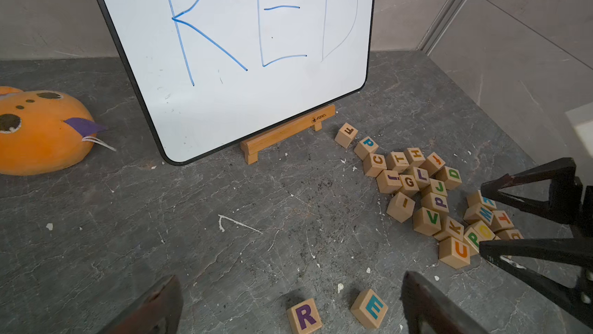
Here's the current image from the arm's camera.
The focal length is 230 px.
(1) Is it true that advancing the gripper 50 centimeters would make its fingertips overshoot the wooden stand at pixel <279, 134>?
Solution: yes
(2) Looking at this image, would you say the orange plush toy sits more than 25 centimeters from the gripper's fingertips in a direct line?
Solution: yes
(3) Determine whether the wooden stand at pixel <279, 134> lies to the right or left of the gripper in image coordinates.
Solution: left
